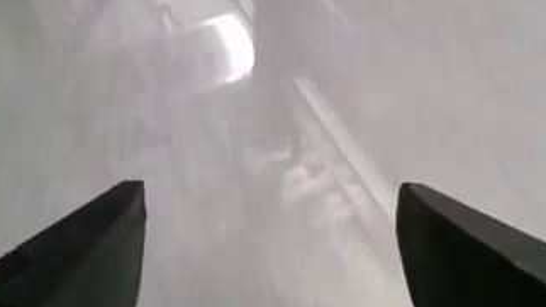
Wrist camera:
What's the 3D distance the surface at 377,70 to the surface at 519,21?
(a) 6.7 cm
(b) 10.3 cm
(b)
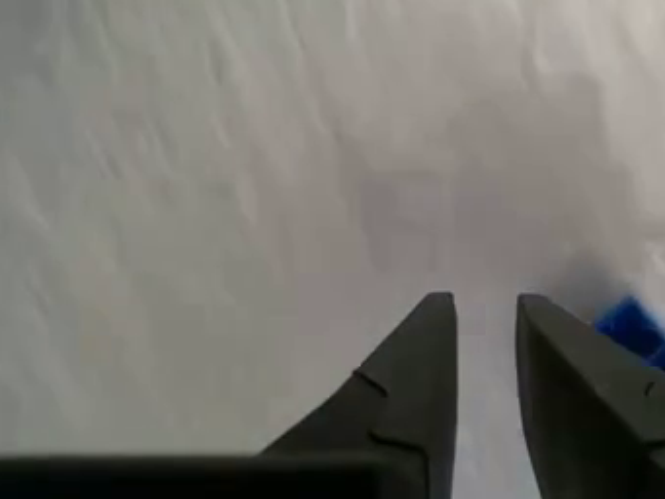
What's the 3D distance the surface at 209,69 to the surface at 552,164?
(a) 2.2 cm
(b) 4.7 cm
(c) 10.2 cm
(c)
